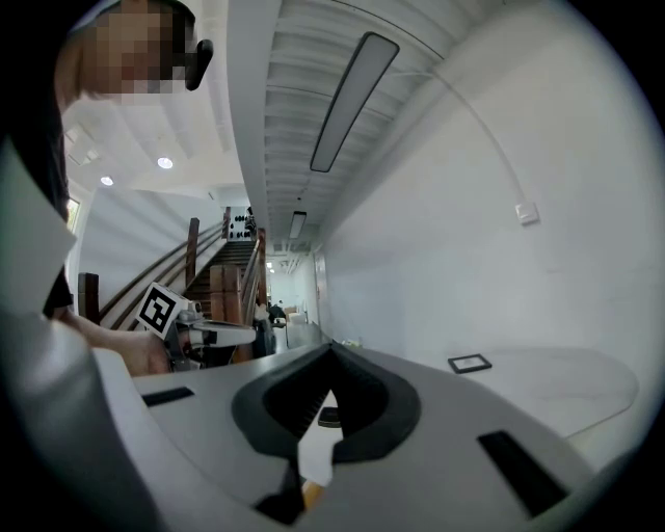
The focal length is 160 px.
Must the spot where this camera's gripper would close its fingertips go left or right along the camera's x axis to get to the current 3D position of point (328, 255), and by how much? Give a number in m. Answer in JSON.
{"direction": "left", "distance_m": 0.103}

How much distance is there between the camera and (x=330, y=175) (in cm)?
192.1

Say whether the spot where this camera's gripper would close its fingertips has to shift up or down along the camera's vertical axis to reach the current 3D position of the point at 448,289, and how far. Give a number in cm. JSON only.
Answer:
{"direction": "down", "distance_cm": 9.2}

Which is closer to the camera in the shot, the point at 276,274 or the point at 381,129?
the point at 381,129

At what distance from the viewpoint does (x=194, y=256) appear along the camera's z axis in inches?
91.22

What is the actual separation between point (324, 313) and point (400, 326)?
2.360 meters

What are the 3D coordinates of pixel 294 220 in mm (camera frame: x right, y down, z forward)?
(-658, -743, 2473)

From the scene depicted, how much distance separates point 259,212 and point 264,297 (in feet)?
4.573

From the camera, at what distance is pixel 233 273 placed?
0.810m

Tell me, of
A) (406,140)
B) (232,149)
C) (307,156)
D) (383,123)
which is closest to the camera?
(406,140)

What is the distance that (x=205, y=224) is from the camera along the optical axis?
10.059ft

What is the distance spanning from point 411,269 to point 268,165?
1.923m

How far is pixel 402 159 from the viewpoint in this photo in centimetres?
111.1

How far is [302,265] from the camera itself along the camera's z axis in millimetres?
4849

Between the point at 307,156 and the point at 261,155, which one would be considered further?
the point at 307,156

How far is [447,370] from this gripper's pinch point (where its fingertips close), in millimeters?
682

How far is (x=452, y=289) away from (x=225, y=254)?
440.3 centimetres

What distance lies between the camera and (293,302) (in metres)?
5.291

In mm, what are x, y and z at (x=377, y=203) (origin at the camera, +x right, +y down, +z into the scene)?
(435, -637, 1492)

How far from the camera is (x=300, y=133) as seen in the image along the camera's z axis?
1257mm

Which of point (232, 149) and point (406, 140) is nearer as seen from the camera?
point (406, 140)

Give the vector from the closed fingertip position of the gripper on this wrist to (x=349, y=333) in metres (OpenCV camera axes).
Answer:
(0.230, 0.947, 2.119)

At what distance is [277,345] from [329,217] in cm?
280.8

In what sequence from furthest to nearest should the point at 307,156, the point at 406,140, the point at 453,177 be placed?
the point at 307,156, the point at 406,140, the point at 453,177

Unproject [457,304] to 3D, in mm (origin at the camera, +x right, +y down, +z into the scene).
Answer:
(729, 231, 776)

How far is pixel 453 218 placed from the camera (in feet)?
2.578

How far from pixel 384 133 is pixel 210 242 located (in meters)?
4.029
